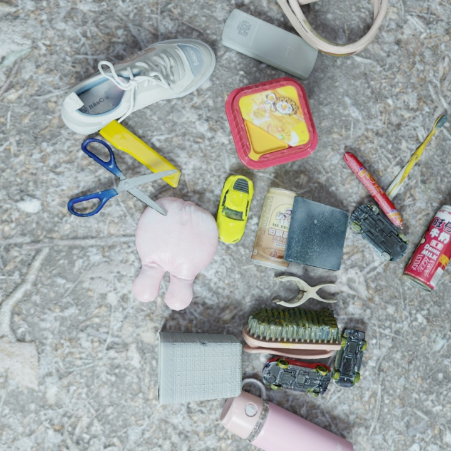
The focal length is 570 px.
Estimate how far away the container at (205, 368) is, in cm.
82.3
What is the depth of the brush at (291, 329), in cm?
86.2
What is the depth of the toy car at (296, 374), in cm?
86.9
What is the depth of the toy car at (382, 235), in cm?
90.4
